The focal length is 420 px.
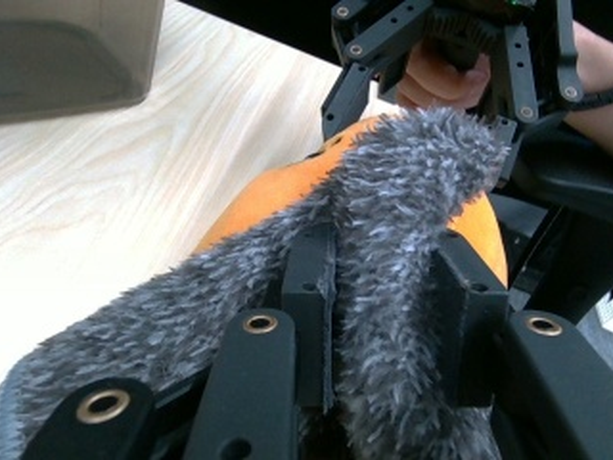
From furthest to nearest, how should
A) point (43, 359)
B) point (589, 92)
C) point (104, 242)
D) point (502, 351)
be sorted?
point (589, 92)
point (104, 242)
point (43, 359)
point (502, 351)

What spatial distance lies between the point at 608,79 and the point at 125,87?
13.12 inches

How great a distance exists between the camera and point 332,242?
101mm

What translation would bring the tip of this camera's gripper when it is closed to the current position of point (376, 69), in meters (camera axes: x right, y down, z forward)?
(0.012, -0.077, 0.067)

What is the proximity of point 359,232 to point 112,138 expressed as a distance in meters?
0.226

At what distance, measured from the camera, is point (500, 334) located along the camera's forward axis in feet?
0.239

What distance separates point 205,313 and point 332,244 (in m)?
0.033

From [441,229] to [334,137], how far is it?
0.079 meters

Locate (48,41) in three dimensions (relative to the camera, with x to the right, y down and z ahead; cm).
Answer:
(-13.7, -10.1, 23.2)

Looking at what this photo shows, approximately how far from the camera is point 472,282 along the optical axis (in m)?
0.076

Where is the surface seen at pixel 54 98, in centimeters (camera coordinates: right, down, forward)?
(-14.9, -7.8, 25.9)

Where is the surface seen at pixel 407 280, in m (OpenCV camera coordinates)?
(0.022, 0.011, 0.089)

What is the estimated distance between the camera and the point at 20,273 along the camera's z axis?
0.635 ft

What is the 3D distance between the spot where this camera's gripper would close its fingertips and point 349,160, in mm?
27

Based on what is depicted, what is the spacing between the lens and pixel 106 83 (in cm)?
27.3

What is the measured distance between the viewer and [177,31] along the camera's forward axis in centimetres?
39.8

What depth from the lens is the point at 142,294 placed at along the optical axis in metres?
0.102

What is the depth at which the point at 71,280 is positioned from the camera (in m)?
0.197

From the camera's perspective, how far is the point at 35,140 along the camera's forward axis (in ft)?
0.822

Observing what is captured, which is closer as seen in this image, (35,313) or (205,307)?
(205,307)

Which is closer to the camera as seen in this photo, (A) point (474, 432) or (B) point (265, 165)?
(A) point (474, 432)

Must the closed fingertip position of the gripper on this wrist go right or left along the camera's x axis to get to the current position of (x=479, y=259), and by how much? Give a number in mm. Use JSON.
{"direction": "right", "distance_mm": 18}

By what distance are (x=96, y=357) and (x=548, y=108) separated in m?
0.183

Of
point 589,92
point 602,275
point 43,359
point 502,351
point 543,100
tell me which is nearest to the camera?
point 502,351

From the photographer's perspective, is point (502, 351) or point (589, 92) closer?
point (502, 351)

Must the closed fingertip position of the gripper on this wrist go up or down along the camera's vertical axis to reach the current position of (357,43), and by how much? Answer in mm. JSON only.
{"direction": "up", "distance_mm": 87}

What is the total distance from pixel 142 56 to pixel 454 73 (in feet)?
0.647
